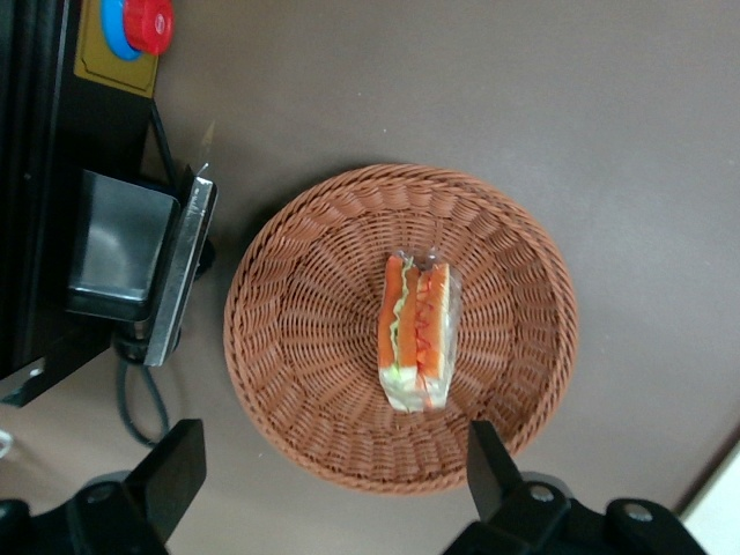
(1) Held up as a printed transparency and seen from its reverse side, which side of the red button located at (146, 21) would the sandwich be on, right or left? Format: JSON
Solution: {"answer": "left"}
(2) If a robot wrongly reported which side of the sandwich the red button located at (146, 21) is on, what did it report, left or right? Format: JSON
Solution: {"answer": "right"}
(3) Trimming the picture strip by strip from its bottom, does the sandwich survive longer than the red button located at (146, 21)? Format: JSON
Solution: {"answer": "no"}
